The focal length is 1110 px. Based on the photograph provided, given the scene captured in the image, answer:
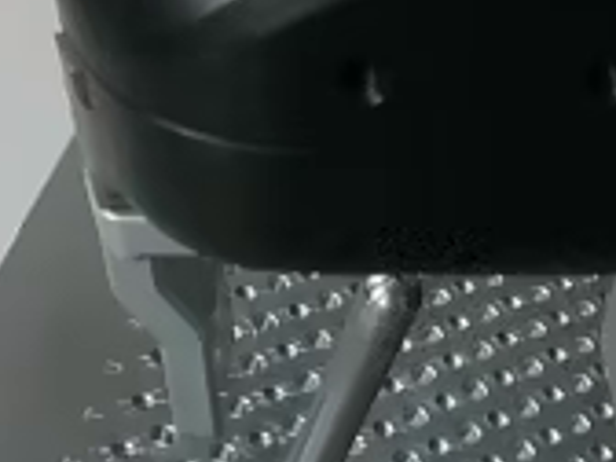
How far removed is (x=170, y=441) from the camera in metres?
0.356

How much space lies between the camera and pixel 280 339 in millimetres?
392

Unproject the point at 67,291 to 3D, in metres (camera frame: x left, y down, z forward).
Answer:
(0.082, 0.021, 0.384)

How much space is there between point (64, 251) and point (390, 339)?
0.214 metres

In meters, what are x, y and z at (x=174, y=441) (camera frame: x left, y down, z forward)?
(0.043, 0.067, 0.352)

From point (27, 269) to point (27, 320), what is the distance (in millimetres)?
22

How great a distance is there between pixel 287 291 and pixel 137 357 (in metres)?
0.065

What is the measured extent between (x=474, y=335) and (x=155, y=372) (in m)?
0.124

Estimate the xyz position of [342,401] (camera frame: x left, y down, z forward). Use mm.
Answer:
(-7, 34, 222)

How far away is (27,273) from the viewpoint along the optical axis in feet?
1.265

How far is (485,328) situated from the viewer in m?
0.421

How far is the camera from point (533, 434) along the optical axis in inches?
15.37

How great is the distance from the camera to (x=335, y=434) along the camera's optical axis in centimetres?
23.0

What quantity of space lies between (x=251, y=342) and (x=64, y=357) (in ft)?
0.211

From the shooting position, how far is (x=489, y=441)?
38.4 cm

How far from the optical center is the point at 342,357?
214 mm

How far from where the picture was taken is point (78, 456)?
0.341m
